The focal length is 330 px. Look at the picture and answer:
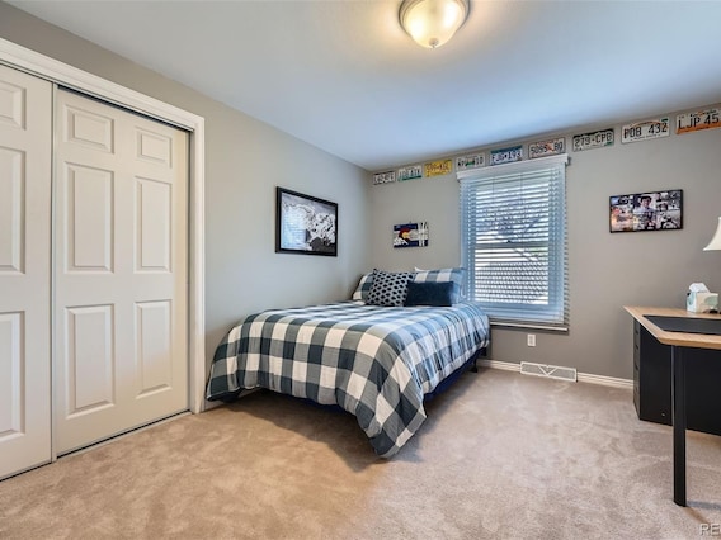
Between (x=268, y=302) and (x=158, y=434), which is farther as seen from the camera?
(x=268, y=302)

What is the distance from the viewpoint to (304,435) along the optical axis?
2.06 m

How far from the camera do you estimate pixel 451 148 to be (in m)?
3.43

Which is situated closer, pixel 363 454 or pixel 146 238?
pixel 363 454

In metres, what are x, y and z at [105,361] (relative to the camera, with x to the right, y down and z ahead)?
(-1.51, 0.55, 2.05)

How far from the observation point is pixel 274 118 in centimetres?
285

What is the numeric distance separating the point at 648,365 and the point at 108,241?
138 inches

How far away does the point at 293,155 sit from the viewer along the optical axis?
10.5 feet

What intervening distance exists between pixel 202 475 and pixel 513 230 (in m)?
3.16

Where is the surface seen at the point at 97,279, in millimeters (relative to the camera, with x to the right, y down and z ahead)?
(-1538, 55, 2009)

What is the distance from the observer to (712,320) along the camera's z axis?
178cm

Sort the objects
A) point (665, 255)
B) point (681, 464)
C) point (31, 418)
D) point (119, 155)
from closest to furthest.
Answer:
point (681, 464), point (31, 418), point (119, 155), point (665, 255)

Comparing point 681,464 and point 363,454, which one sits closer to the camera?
point 681,464

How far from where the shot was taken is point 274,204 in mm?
3004

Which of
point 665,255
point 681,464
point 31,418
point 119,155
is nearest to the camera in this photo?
point 681,464

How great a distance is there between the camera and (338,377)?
6.29 ft

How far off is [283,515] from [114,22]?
2.54 metres

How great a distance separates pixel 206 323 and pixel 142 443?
80 centimetres

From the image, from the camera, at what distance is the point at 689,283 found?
2.49 metres

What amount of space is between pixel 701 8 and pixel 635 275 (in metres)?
1.89

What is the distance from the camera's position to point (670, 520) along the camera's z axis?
4.08 ft

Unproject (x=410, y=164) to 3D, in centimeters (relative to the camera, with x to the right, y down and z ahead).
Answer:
(61, -127, 390)

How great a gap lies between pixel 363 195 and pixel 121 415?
3.11 m
